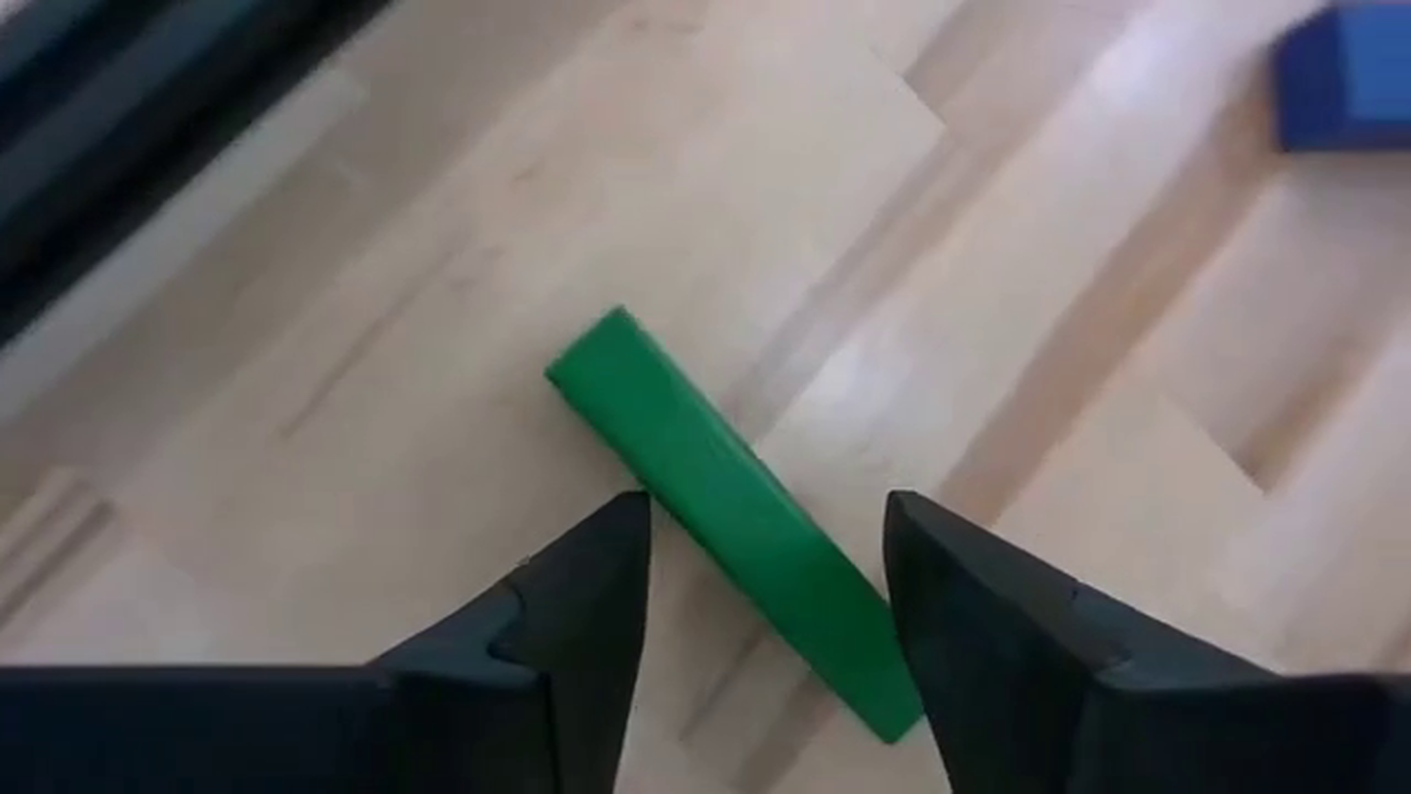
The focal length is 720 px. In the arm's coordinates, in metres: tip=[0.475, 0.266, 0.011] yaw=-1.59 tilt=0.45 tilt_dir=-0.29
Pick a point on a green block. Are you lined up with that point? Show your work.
Green block: at (728, 519)
Where the gripper would land: (776, 527)
Offset right in the image: about -0.007 m
Offset up in the image: about 0.001 m
Image right, in the arm's axes = (cos(yaw), sin(yaw)) = (cos(-1.59), sin(-1.59)) = (-0.019, -1.000)
Image up, in the arm's axes = (-sin(yaw), cos(yaw)) = (1.000, -0.019)
Move = offset right * image right + offset up * image up = -0.007 * (-0.019, -1.000) + 0.001 * (1.000, -0.019) = (0.001, 0.007) m
Target = tip + move = (0.475, 0.266) + (0.001, 0.007) = (0.476, 0.273) m
Distance to move = sqrt(0.001^2 + 0.007^2) = 0.007 m
Lined up (within 0.02 m)? 0.007 < 0.02, so yes
